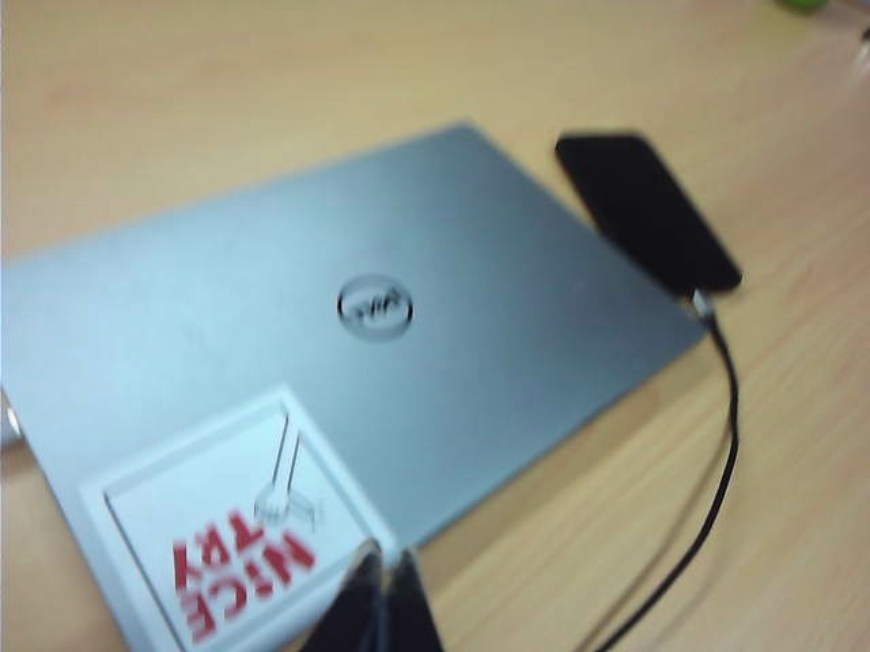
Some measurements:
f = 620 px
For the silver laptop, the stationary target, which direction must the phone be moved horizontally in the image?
left

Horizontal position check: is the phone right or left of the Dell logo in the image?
right

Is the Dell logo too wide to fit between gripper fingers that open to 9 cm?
no

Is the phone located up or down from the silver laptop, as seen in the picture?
up

